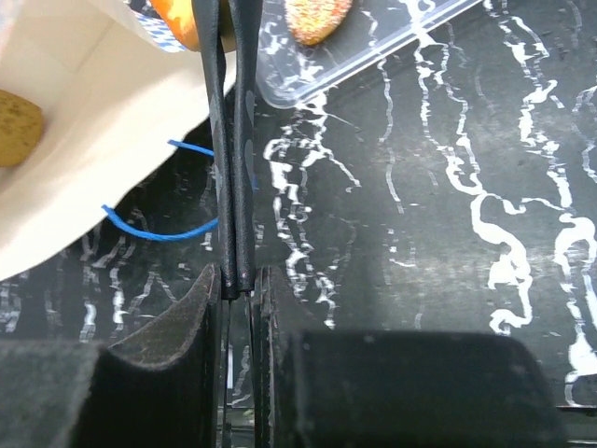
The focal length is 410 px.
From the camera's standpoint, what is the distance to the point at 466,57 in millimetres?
320

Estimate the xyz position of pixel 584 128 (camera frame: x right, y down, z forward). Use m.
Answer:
(0.186, -0.062, 0.279)

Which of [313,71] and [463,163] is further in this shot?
[313,71]

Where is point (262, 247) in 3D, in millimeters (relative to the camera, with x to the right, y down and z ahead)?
(-30, 19, 325)

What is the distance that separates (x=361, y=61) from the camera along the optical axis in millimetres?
349

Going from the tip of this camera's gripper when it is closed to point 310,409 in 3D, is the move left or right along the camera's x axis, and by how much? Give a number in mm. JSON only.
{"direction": "right", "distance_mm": 22}

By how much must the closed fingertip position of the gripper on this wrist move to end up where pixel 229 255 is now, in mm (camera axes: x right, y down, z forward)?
(-2, -8, -17)

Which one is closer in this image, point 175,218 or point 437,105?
point 437,105

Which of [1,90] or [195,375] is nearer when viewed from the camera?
[195,375]

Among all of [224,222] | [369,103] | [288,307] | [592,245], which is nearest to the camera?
[288,307]

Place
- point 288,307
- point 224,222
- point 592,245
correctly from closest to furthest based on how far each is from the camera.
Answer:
1. point 288,307
2. point 224,222
3. point 592,245

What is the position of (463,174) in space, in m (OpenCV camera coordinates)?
(0.115, -0.035, 0.294)

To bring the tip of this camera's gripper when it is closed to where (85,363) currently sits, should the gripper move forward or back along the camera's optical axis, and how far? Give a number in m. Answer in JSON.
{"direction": "back", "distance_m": 0.117}

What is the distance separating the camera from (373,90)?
33.7 centimetres

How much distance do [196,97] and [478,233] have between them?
0.807 feet

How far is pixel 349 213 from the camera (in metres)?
0.312

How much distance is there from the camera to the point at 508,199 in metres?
0.280

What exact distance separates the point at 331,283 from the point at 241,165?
18.2cm

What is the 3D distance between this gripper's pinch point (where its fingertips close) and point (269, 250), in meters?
0.175

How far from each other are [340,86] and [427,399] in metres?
0.343

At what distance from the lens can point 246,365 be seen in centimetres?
30.0

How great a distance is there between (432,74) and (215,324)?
29.7 centimetres

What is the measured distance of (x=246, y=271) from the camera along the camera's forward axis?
0.422 ft

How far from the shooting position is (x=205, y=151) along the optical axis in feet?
1.191

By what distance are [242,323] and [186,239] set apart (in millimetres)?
93

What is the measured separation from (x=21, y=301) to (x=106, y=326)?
11.9 cm

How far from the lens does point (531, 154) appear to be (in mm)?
284
